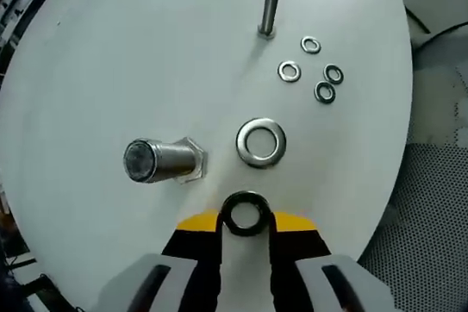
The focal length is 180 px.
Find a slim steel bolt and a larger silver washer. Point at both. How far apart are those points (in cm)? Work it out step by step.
Slim steel bolt: pixel (266, 29), depth ≈ 13.6 cm
Larger silver washer: pixel (266, 124), depth ≈ 13.5 cm
Difference across the image ≈ 8.1 cm
Depth difference = 13.6 − 13.5 = 0.1 cm
Total distance = √(difference across the image² + depth difference²) = √(8.1² + 0.1²) = 8.1 cm
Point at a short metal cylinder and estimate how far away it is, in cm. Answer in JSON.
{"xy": [151, 161], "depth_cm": 6.5}
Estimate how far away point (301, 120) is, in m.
0.136
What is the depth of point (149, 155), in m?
0.065
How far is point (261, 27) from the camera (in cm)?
13.8
